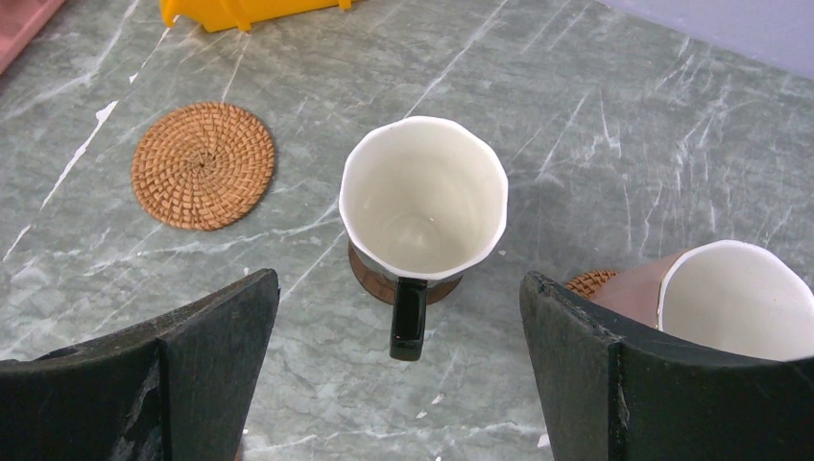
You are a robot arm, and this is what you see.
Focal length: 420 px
Which side of the photo is the bare woven coaster near [204, 151] on, left or right?
1: left 2: right

1: left

Should someone behind the camera, looking the same way, grab the bare woven coaster near [204, 151] with their left or right hand to avoid reaching across their body?
1: right 2: left

2: left

